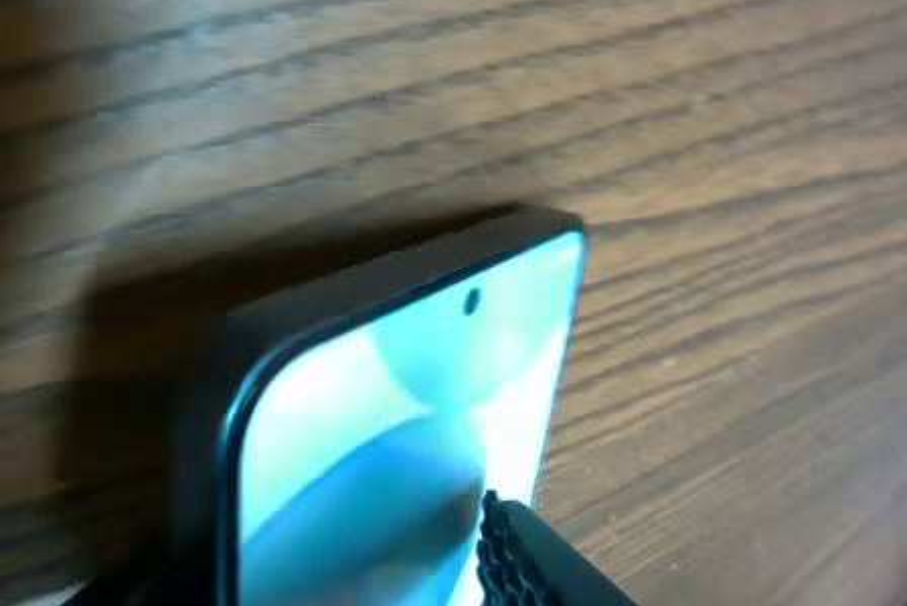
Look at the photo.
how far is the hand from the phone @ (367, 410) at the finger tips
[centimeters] about 2.6 cm
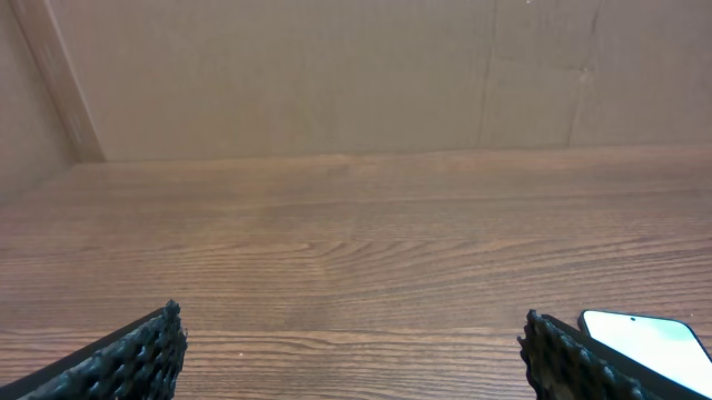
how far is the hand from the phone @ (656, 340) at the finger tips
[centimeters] about 29.5 cm
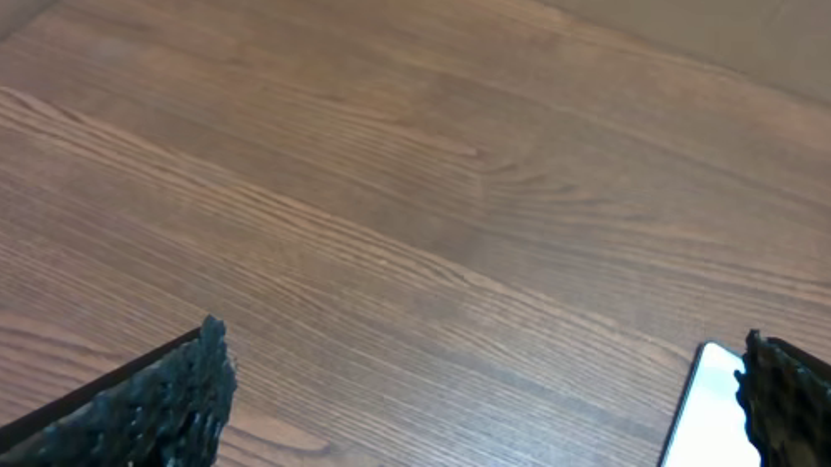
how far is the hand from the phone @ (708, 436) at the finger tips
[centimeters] about 39.6 cm
